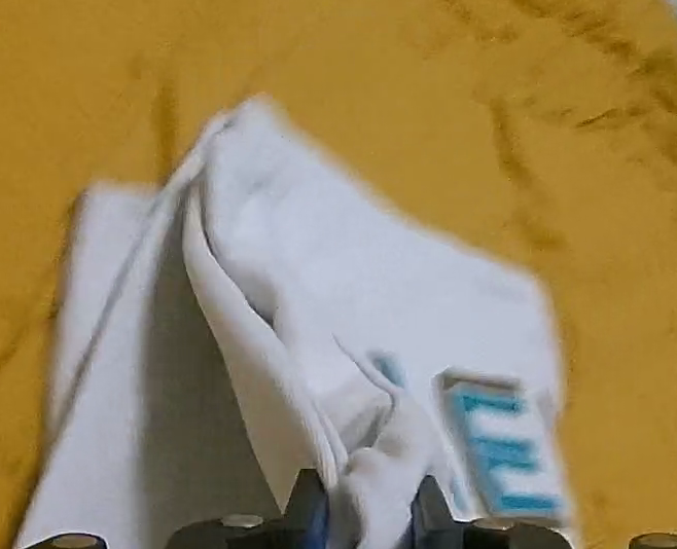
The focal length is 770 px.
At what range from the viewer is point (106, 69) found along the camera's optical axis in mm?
350

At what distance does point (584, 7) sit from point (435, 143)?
759 mm

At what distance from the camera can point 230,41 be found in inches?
17.46

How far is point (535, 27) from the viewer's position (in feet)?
3.14

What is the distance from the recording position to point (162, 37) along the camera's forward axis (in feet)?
1.30

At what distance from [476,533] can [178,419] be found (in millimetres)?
151

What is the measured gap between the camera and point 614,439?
461 mm

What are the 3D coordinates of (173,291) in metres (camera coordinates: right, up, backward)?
(-0.059, -0.006, -0.271)

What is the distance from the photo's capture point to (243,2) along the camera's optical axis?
48.5cm

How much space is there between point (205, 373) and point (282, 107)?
0.22m

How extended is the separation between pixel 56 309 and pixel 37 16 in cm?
16.4

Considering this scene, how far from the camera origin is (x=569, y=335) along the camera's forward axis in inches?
19.88

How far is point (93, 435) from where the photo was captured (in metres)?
0.22

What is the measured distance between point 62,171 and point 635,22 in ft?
3.90

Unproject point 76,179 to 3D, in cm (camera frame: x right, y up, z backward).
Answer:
(-10.5, 3.9, -29.7)

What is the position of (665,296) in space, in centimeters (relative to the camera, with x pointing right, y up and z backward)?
(30.8, -1.9, -68.3)

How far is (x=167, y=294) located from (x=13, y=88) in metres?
0.12

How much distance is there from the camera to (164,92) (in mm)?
370
